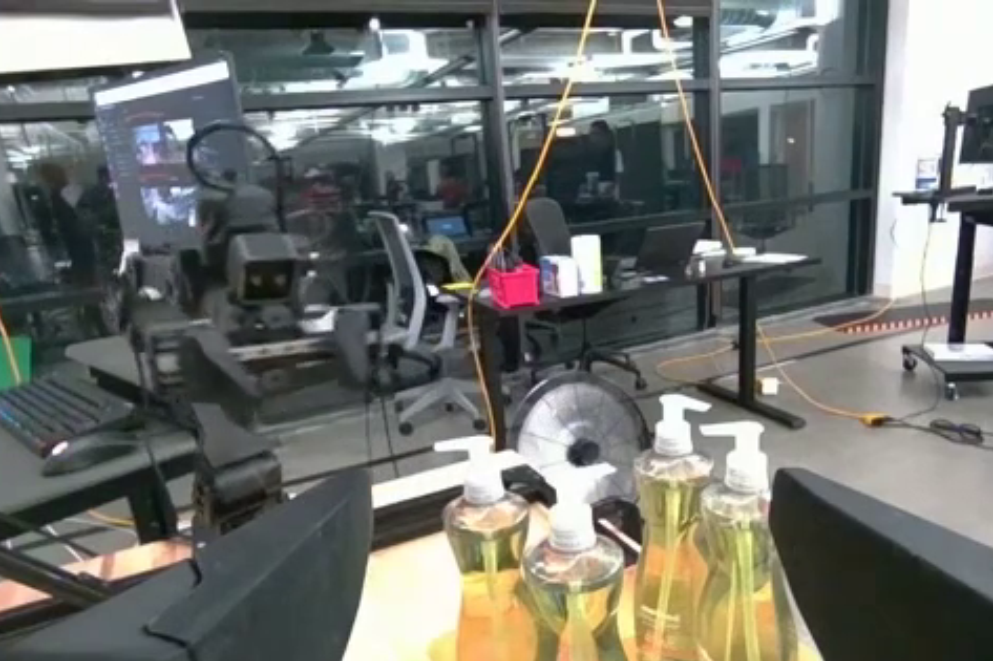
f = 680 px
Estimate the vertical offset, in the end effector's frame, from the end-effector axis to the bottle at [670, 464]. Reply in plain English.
You'd move 19.5 cm down.

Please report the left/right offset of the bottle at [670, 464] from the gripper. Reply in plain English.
My estimate is 11.1 cm right.

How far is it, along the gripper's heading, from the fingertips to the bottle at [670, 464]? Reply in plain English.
38.0 cm more.

